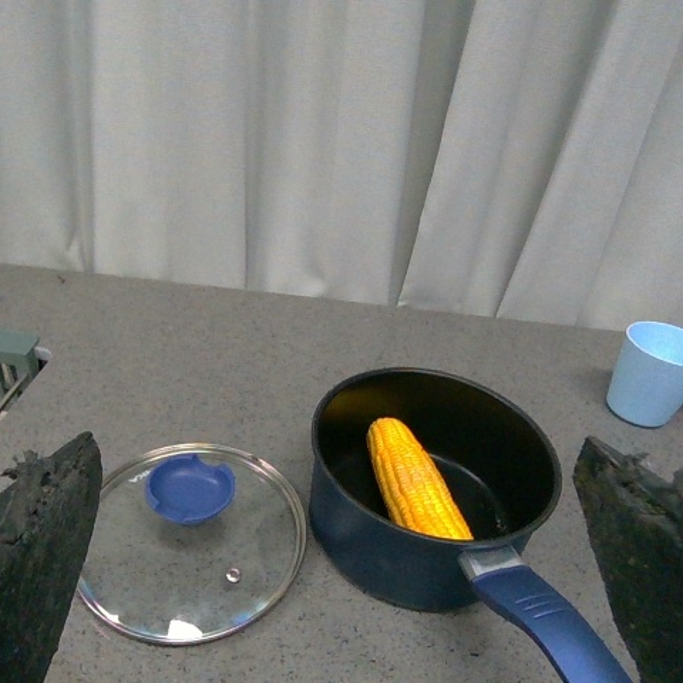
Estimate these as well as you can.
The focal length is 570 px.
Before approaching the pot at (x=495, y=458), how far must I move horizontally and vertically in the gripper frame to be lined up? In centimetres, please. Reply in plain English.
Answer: The gripper should go 16.0 cm to the right and 23.0 cm down.
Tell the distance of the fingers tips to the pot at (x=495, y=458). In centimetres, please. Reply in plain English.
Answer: It measures 38.6 cm.
